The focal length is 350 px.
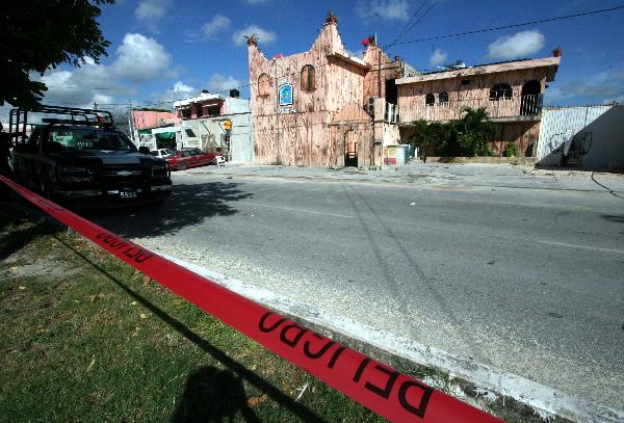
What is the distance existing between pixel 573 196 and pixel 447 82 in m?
18.0

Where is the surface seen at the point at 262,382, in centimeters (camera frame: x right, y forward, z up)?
(-34, 239, -119)

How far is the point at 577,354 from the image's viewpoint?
277 centimetres

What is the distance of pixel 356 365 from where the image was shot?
4.22 ft

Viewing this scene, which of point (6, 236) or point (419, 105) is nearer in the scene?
point (6, 236)

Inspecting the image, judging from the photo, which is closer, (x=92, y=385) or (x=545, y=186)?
(x=92, y=385)

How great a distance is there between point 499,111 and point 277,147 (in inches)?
643

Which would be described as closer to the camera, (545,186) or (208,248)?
(208,248)

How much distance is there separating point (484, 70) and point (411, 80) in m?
5.07

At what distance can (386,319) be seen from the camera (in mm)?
3311

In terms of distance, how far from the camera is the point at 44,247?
16.6 ft

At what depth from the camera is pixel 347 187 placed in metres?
13.1

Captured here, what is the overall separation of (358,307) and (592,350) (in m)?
1.96

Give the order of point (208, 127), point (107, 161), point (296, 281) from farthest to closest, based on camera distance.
point (208, 127) → point (107, 161) → point (296, 281)

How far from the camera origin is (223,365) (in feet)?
8.36

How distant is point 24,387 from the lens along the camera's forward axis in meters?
2.35

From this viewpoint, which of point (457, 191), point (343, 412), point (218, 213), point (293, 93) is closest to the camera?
point (343, 412)

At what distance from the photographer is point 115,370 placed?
2.50 m

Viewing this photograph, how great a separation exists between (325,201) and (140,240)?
5403mm

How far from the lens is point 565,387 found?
2.40m

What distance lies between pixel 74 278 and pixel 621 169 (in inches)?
870

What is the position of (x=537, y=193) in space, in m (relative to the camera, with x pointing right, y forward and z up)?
(7.11, 10.92, 0.56)

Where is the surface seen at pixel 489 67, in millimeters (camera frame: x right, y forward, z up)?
(12248, 23891, 9985)
